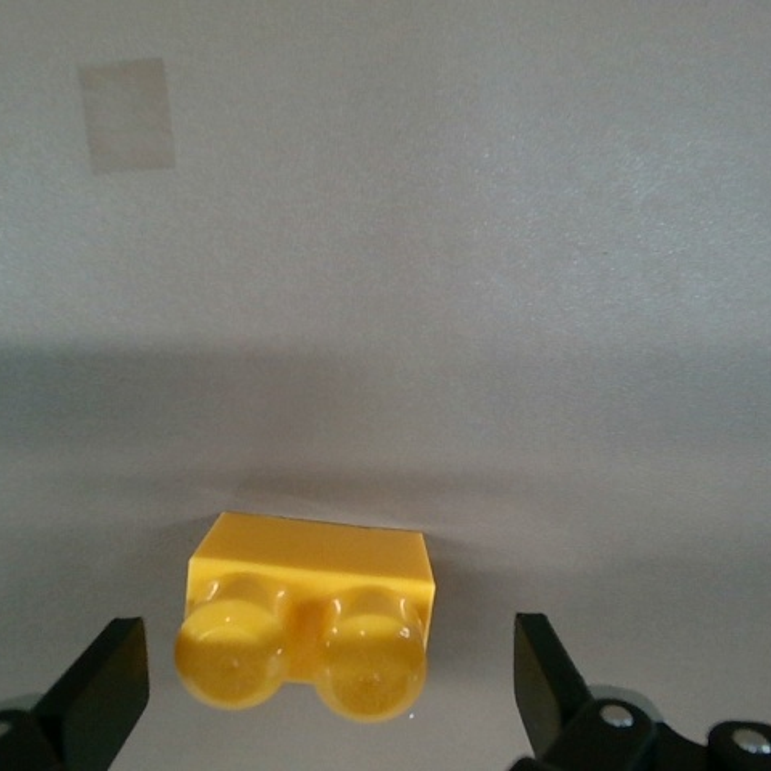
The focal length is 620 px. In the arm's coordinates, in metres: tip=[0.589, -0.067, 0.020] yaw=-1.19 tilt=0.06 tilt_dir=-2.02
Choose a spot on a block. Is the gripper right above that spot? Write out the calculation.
Block: at (312, 619)
Spot straight below the gripper: (333, 627)
Gap right in the picture ≈ -0.004 m
Gap up in the picture ≈ 0.006 m
Picture right, in the arm's axes = (cos(yaw), sin(yaw)) = (cos(-1.19), sin(-1.19)) = (0.372, -0.928)
Picture up, in the arm's axes = (-sin(yaw), cos(yaw)) = (0.928, 0.372)
Move = gap right · picture right + gap up · picture up = -0.004 · (0.372, -0.928) + 0.006 · (0.928, 0.372) = (0.004, 0.006) m
New position = tip + move = (0.589, -0.067) + (0.004, 0.006) = (0.593, -0.061) m
Length of the move = √(0.004² + 0.006²) = 0.007 m
Lined up (within 0.02 m)? 0.007 < 0.02, so yes
